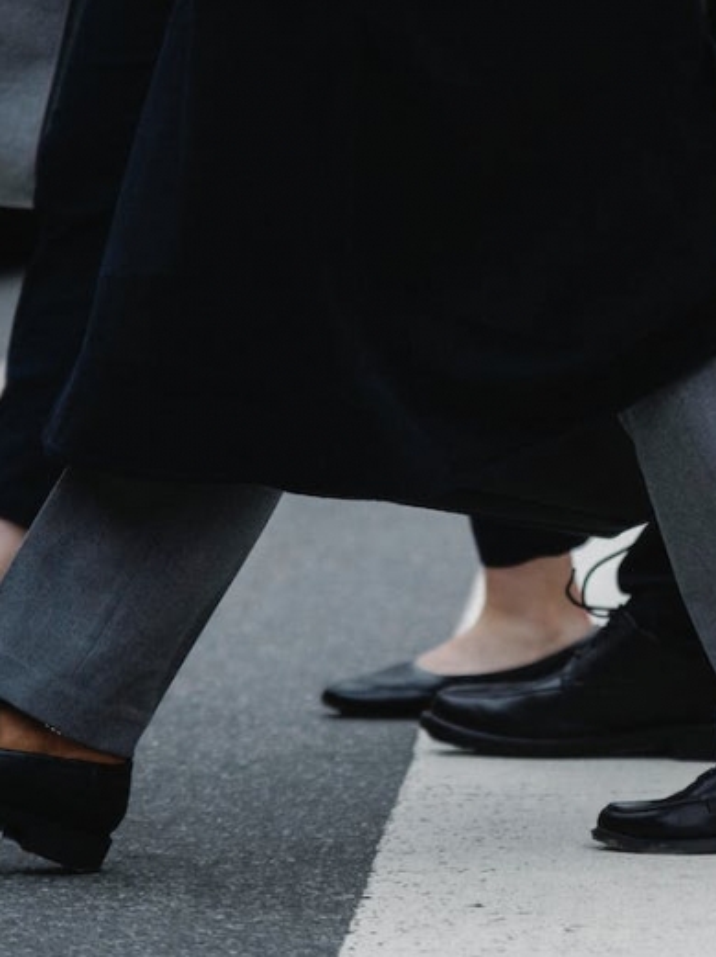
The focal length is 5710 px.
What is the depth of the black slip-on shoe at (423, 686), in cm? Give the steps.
Edges: (321, 691), (568, 662)
Actual span parallel to the image plane: about 30.3 cm
Span in pixels = sqrt((568 - 321)^2 + (691 - 662)^2) = 249 px
Distance = focal length * actual span / span in pixels = 5710 * 30.3 / 249 = 694.8 cm
